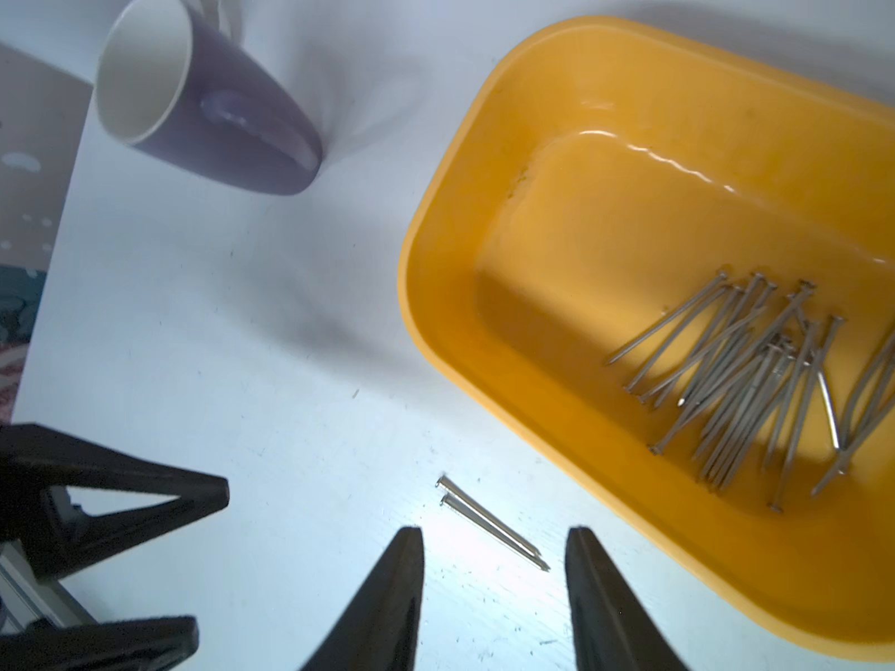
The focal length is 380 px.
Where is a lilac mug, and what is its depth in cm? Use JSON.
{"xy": [191, 103], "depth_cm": 19.5}
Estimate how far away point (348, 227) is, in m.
0.28
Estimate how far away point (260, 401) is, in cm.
29.4
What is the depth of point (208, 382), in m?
0.31
